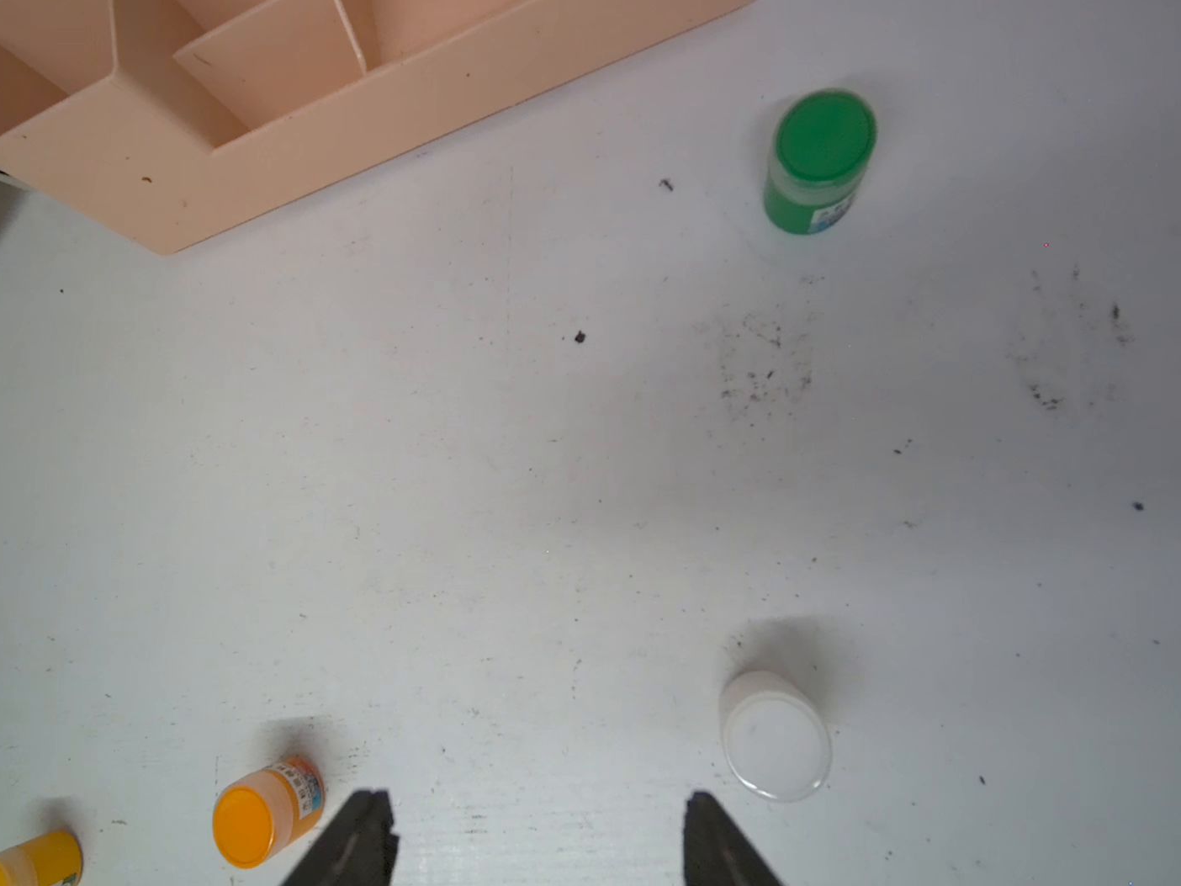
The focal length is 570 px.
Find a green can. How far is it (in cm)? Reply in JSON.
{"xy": [820, 151], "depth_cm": 19.5}
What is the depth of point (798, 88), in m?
0.23
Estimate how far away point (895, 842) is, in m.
0.20
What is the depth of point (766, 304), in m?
0.23
